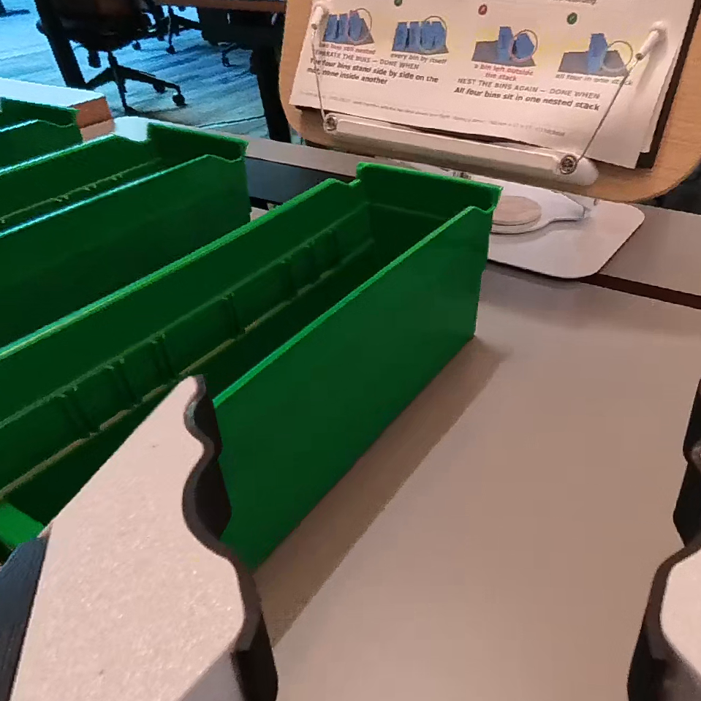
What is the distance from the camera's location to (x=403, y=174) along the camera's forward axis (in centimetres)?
39.4

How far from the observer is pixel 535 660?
216mm

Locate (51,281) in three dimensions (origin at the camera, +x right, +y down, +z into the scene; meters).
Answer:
(-0.166, -0.035, 0.387)

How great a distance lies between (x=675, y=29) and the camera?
348 millimetres

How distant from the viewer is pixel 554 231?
1.728ft

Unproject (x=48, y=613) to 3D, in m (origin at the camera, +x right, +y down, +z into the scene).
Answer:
(-0.036, 0.033, 0.077)

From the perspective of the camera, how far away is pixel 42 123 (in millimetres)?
557

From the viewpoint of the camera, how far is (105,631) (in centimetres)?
7.3

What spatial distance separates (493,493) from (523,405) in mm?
74

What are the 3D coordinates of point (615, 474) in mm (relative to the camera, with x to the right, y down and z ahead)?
(144, 67, 289)

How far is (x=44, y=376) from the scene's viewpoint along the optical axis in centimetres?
27.0

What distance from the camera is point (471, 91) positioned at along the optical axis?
0.421 metres

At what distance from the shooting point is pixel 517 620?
0.232m
